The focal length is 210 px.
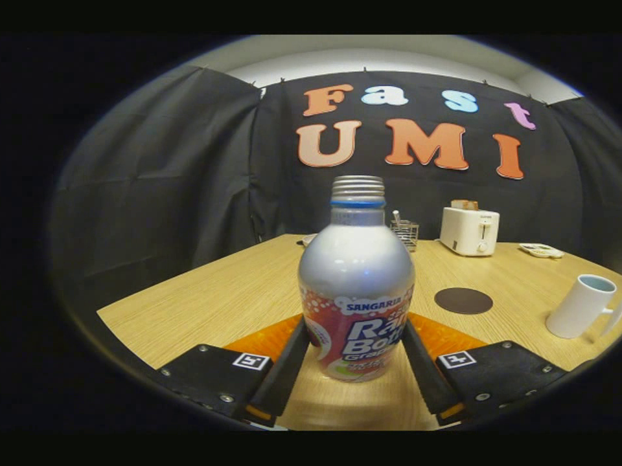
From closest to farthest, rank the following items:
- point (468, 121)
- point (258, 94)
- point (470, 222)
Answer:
point (470, 222)
point (468, 121)
point (258, 94)

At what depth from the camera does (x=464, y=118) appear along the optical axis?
25.26 inches

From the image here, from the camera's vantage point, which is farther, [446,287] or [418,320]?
[446,287]

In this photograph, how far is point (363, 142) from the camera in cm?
87.3

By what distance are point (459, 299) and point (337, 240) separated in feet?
0.954

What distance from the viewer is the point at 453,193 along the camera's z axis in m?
0.738

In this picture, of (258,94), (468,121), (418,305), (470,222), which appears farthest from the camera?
(258,94)

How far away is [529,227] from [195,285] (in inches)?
48.59

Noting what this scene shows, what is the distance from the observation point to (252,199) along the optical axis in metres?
1.116

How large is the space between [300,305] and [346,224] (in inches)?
8.74

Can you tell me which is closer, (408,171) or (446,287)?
(446,287)

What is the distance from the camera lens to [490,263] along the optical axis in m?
0.401

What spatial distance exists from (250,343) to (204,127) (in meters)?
1.103

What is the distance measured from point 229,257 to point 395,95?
1.066 m

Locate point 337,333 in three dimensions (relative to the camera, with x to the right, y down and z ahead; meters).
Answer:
(0.013, 0.065, 0.106)

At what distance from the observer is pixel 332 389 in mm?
129

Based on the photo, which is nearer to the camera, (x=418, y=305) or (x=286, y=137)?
(x=418, y=305)

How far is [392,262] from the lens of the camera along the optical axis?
0.322 ft

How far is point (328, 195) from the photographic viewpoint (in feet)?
3.251

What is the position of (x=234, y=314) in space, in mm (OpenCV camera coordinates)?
(-110, 125, 262)

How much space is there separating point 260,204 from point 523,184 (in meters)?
1.322

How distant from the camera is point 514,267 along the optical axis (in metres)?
0.340

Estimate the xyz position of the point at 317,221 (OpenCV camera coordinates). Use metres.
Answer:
(0.029, -0.068, 1.041)
